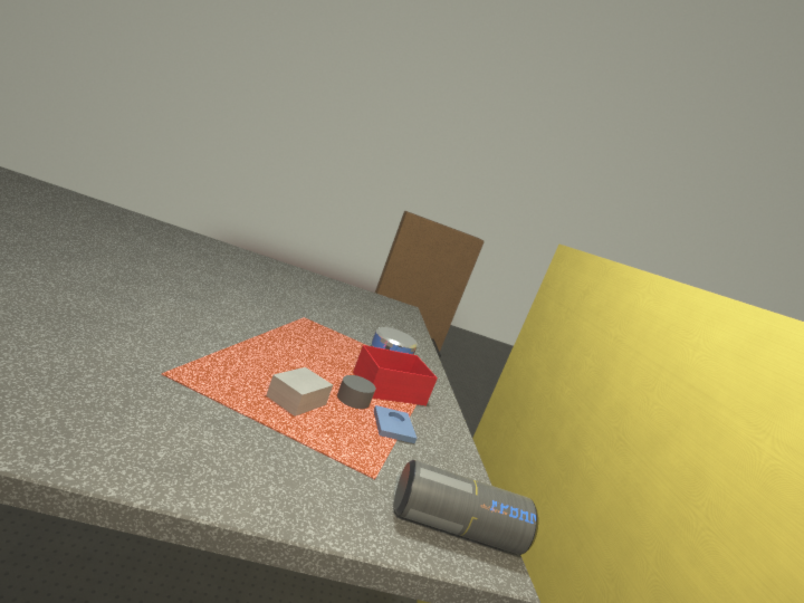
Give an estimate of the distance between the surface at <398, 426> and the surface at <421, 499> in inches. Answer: 7 in
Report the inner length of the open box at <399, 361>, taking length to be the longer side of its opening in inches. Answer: 4 in
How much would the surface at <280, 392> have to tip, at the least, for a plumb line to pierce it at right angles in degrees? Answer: 90 deg
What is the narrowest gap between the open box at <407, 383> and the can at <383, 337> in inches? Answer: 3 in
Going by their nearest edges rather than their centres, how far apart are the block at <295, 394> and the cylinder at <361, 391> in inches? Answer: 1 in
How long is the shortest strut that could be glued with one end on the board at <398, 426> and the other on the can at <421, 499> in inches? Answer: 4 in
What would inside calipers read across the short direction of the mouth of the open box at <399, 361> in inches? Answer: 3 in
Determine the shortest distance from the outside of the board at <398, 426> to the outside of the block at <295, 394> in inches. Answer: 3 in
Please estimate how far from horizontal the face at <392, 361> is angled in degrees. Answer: 90 deg
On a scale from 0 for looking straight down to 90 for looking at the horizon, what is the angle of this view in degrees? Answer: 78 deg
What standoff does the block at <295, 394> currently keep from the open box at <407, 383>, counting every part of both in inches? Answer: 3 in
